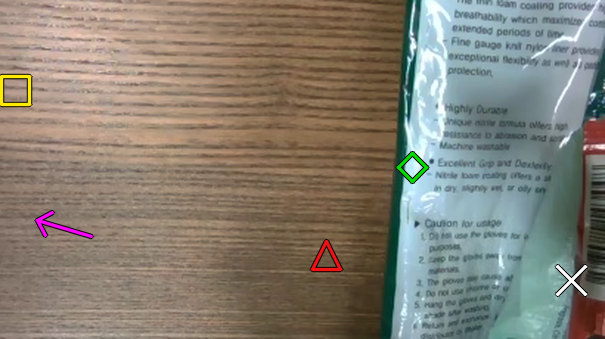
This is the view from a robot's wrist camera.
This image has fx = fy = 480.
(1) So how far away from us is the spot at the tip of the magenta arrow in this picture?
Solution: Depth: 15.2 cm.
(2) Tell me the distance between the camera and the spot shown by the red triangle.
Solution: The spot shown by the red triangle sits about 15.4 cm away.
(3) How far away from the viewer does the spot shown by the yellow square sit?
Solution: I'd say 14.5 cm.
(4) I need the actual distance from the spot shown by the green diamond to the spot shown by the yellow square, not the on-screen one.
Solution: It comes to 11.7 cm.
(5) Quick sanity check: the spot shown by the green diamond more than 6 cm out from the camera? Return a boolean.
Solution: True
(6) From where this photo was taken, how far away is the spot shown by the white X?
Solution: Roughly 11.6 cm from the viewpoint.
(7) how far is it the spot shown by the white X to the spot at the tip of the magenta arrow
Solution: Estimated: 15.6 cm.
